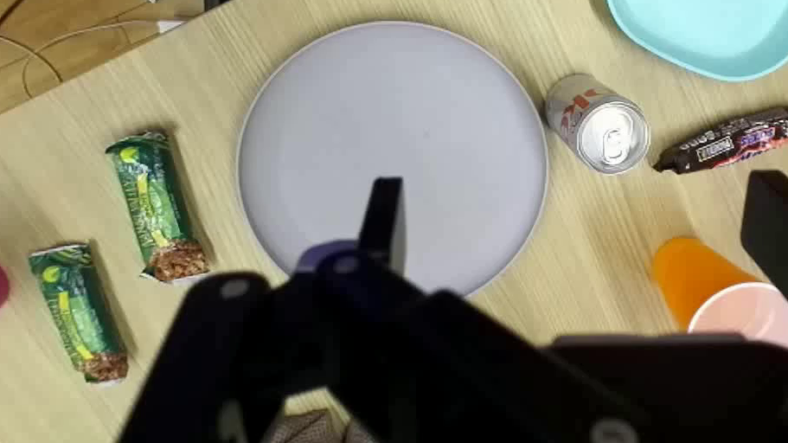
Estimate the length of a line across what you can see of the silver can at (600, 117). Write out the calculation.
Actual size ≈ 5.4 cm
Opposite edges: (575, 156), (617, 92)
Size in pixels = √((617 − 575)² + (156 − 92)²) = 77 px
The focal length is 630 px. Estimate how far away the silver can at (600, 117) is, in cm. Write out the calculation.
Depth = focal length × actual size / size in pixels = 630 × 5.4 / 77 = 44.2 cm
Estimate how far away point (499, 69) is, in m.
0.52
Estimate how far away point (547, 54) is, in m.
0.54
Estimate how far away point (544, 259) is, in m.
0.59
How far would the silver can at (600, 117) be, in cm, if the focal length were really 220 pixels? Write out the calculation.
Depth = focal length × actual size / size in pixels = 220 × 5.4 / 77 = 15.4 cm
